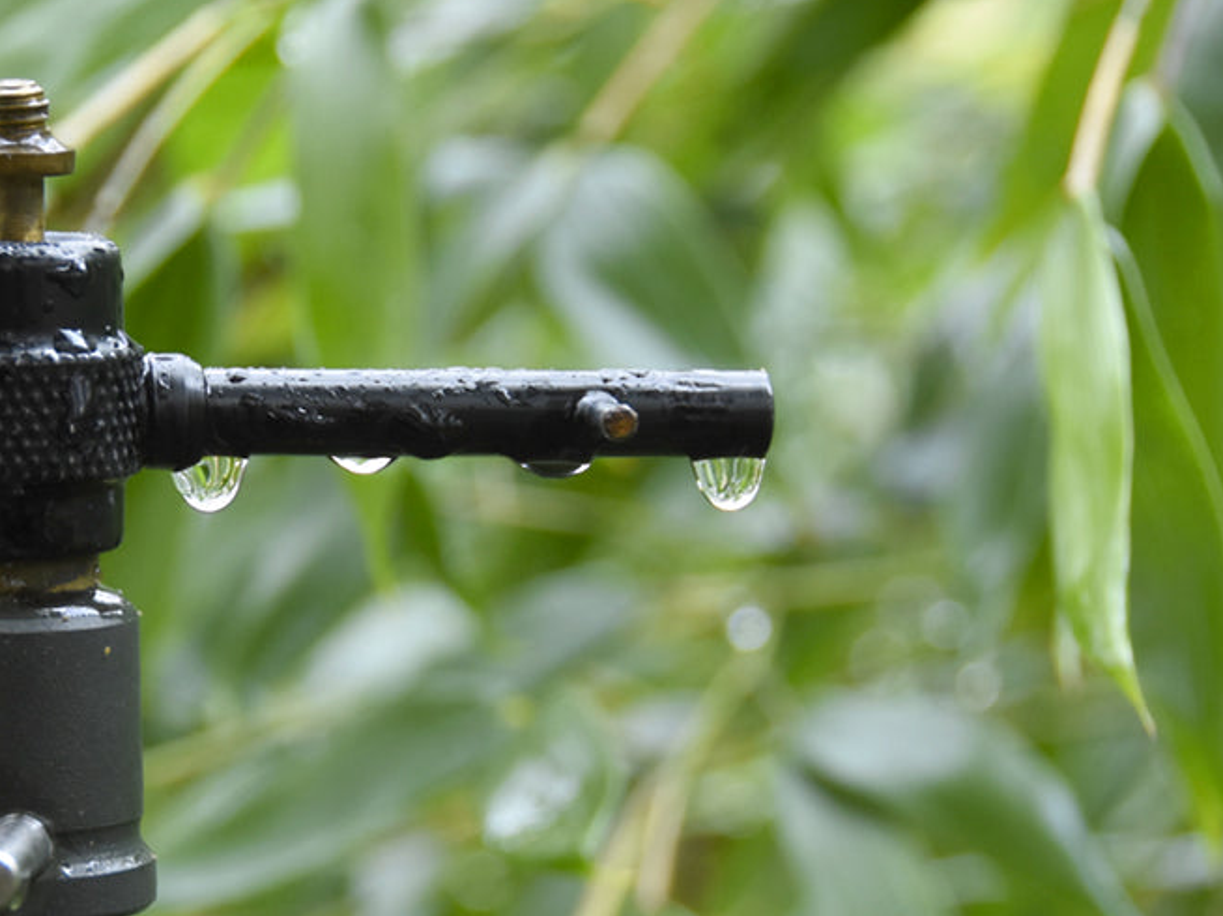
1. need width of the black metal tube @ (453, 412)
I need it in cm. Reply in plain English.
It's about 0.8 cm across.
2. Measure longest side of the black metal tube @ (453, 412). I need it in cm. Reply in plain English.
Probably 6.1 cm.
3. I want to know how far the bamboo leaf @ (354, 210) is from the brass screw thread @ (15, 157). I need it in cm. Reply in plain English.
Somewhere around 13.0 cm.
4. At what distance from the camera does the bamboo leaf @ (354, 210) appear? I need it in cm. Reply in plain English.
The camera is 42.5 cm from the bamboo leaf @ (354, 210).
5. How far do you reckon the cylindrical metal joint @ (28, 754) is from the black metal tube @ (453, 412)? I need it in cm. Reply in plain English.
Estimated: 5.4 cm.
